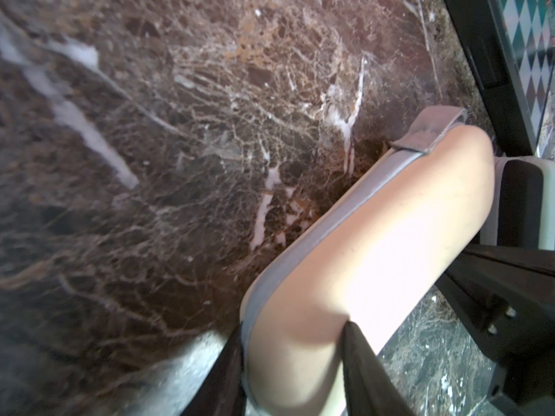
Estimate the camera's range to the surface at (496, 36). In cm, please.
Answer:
It's about 18.8 cm away.
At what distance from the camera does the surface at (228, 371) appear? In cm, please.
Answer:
It's roughly 7.1 cm from the lens.
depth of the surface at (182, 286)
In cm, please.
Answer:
Roughly 9.8 cm.
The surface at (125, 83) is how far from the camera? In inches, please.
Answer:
I'd say 3.3 in.
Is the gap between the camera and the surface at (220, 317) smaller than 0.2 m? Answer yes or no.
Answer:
yes
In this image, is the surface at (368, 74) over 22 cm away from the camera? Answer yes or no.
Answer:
no
